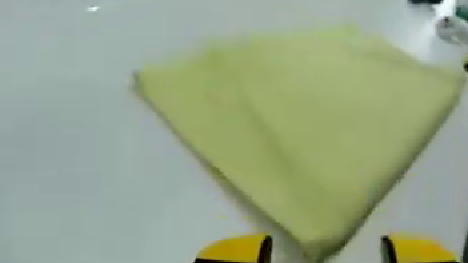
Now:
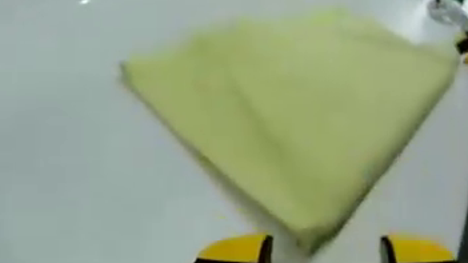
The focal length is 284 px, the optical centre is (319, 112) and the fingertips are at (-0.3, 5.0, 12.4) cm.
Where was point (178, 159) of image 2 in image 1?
[188, 169]
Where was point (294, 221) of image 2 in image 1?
[301, 233]
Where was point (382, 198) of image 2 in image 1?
[387, 214]
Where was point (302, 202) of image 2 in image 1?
[309, 215]
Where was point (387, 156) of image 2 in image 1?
[393, 173]
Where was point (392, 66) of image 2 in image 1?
[399, 85]
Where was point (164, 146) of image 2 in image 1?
[174, 156]
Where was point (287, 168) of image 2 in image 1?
[294, 183]
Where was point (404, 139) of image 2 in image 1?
[411, 157]
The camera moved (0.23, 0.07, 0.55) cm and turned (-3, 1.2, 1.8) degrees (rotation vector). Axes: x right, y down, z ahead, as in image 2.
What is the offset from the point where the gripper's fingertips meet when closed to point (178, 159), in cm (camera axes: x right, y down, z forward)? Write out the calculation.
In image 1: (188, 169)
Lens distortion: too large to triangulate
Depth by eye ≈ 16.9 cm
Right of the camera ≈ -9.4 cm
Down from the camera ≈ 3.1 cm
Offset = (right, down, depth) - fingertips = (-9.4, 3.1, 16.9) - (-0.3, 5.0, 12.4) = (-9.1, -1.9, 4.5) cm
Between the fingers? no
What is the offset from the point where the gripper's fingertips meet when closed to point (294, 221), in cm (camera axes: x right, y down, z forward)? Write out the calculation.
In image 1: (301, 233)
Lens distortion: small
Corrected for the turn = (301, 233) rotated by (3, -1.2, -1.8) degrees = (299, 217)
Parallax in x = 299 - 294 = 5 px, too small to triangulate
Depth by eye ≈ 15.3 cm
Right of the camera ≈ -1.4 cm
Down from the camera ≈ 6.2 cm
Offset = (right, down, depth) - fingertips = (-1.4, 6.2, 15.3) - (-0.3, 5.0, 12.4) = (-1.1, 1.2, 2.9) cm
Between the fingers? no
